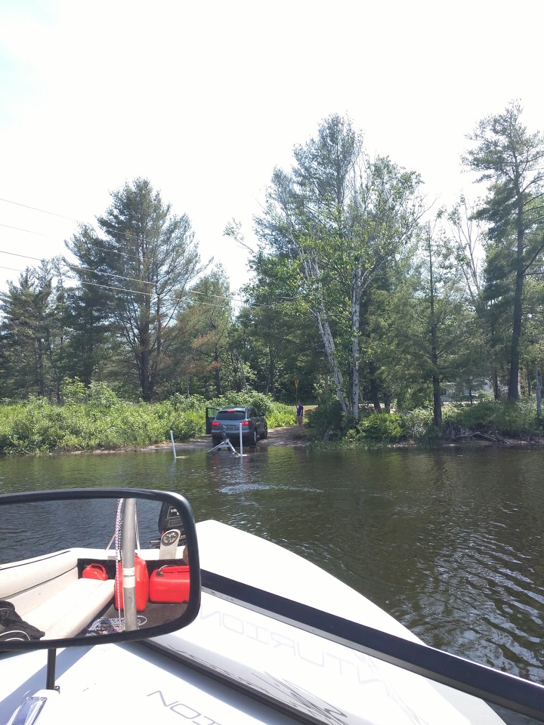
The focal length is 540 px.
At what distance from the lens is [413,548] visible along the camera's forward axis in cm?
732

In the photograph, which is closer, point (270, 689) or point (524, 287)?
point (270, 689)

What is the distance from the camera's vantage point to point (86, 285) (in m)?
37.1

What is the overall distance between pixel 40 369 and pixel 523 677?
47481mm

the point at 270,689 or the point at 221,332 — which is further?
the point at 221,332

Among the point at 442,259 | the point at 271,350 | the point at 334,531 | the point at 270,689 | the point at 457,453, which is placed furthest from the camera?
the point at 271,350

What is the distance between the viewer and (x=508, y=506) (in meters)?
9.66

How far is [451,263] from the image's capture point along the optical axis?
22.7 metres

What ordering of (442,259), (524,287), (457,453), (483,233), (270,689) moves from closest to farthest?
1. (270,689)
2. (457,453)
3. (442,259)
4. (524,287)
5. (483,233)

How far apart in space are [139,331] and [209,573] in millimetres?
36989

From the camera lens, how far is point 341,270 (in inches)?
945

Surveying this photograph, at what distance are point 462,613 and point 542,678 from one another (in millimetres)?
1294

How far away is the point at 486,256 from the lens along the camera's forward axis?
34.1 m

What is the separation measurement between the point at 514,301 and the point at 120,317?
995 inches

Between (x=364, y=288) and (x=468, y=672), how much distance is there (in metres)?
24.0

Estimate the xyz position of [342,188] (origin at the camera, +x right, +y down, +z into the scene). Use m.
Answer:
(3.44, -8.50, 26.27)

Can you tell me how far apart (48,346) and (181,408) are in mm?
25191

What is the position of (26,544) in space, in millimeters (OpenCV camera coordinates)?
(-1004, 745, 2199)

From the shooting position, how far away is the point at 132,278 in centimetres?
3662

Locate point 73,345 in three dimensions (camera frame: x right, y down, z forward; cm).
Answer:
(-1441, -123, 3897)

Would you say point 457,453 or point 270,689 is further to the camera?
point 457,453

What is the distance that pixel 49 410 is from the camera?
984 inches

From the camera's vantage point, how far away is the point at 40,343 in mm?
48219
